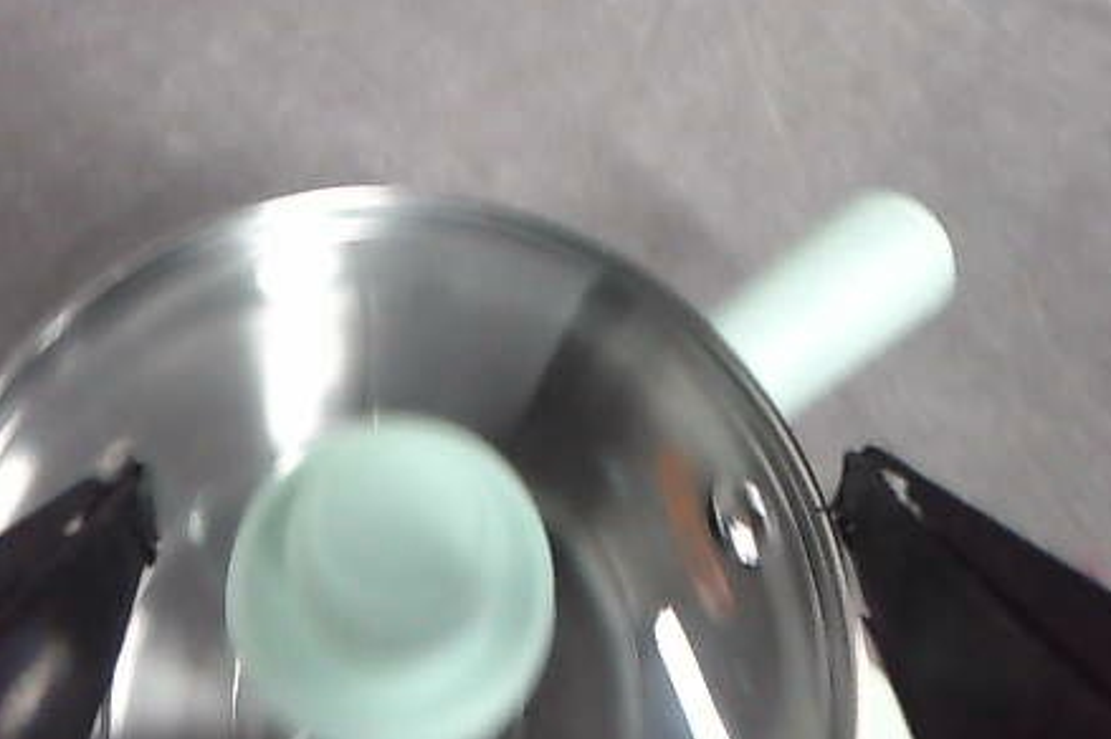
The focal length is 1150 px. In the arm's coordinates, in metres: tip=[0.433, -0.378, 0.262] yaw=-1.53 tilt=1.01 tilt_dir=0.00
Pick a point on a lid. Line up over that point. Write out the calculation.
Lid: pixel (692, 628)
Where the gripper would land: (486, 636)
Gap right in the image ≈ 0.039 m
Gap up in the image ≈ 0.015 m
Image right, in the arm's axes = (cos(yaw), sin(yaw)) = (cos(-1.53), sin(-1.53)) = (0.041, -0.999)
Image up, in the arm's axes = (-sin(yaw), cos(yaw)) = (0.999, 0.041)
Move = gap right × image right + gap up × image up = 0.039 × (0.041, -0.999) + 0.015 × (0.999, 0.041) = (0.017, -0.038) m
New position = tip + move = (0.433, -0.378) + (0.017, -0.038) = (0.450, -0.416) m
Length of the move = √(0.017² + (-0.038)²) = 0.042 m
Lined up already (within 0.02 m)? 0.042 ≥ 0.02, so no
